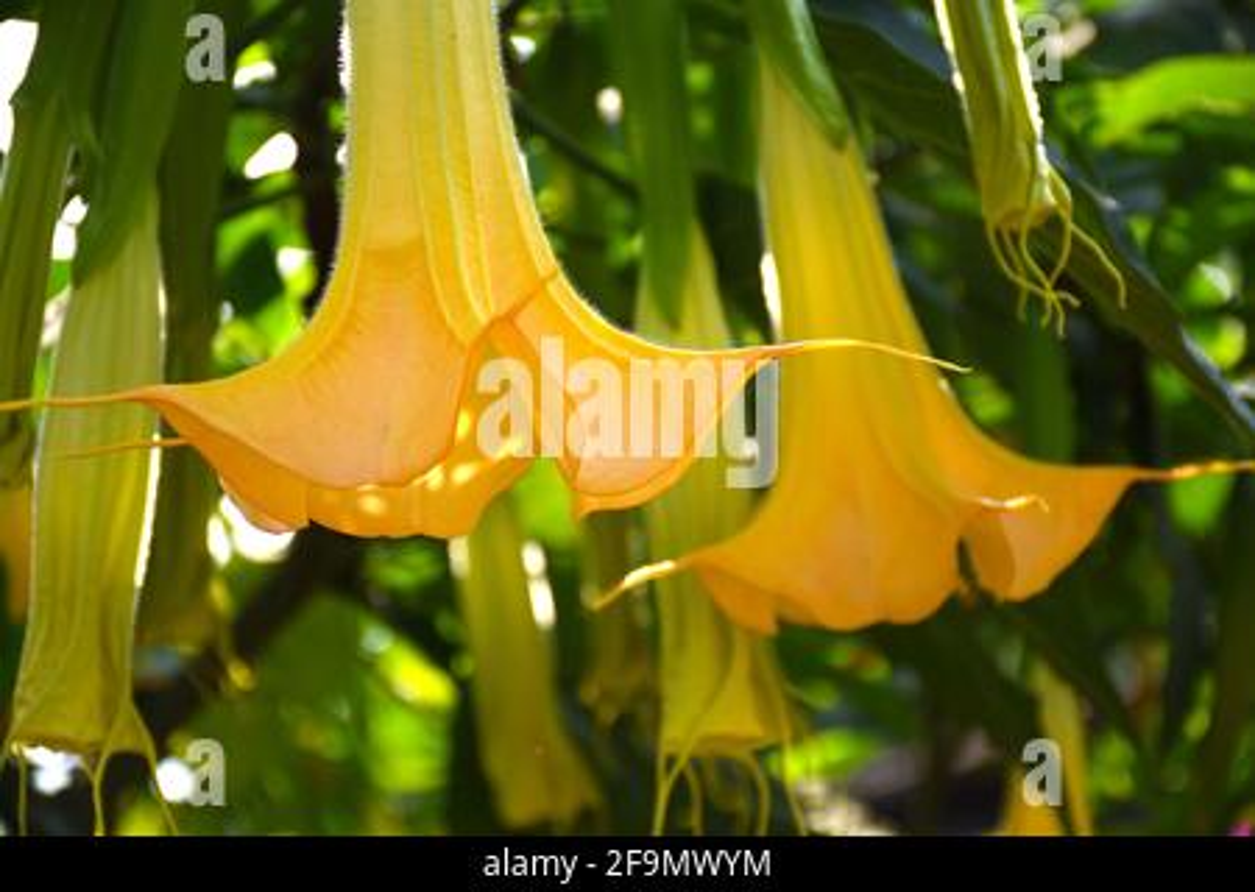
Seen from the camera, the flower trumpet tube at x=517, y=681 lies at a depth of 1.077 m.
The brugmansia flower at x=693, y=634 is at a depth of 0.921 m.
